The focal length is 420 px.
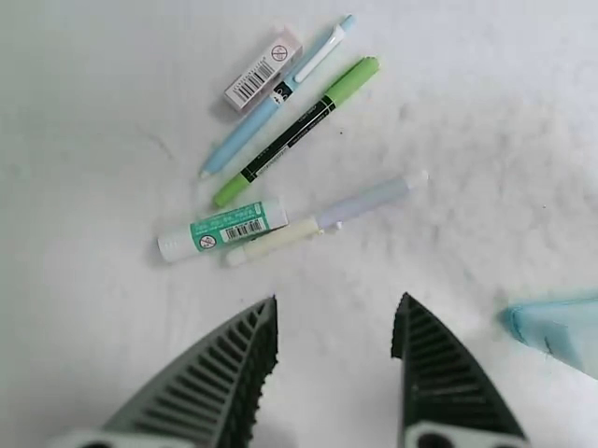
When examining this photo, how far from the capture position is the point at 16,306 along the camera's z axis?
0.278 metres

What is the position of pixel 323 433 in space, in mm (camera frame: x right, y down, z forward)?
(16, 138, 280)

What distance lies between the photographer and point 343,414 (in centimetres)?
28.1

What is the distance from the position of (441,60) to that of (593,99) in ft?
0.352

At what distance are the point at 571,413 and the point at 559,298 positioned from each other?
0.078 metres

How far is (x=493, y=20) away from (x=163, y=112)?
0.758 ft

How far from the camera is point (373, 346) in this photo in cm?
28.2

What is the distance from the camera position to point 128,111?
282mm

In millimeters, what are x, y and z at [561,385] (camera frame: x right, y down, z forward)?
(175, 107, 283)

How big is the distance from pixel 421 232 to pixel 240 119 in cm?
14.4

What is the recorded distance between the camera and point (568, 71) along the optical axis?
28.6 centimetres

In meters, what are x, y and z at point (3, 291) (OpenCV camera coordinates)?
(-0.195, 0.043, 0.278)

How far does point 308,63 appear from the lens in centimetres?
27.6

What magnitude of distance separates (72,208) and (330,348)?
0.195 meters

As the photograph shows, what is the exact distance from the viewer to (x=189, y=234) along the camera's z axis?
26.5 cm

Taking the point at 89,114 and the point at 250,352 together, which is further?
the point at 89,114

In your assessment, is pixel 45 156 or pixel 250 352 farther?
pixel 45 156

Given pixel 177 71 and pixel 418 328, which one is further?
pixel 177 71

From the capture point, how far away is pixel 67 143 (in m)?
0.281

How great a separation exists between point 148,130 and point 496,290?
0.841ft

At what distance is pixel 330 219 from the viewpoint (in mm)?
279
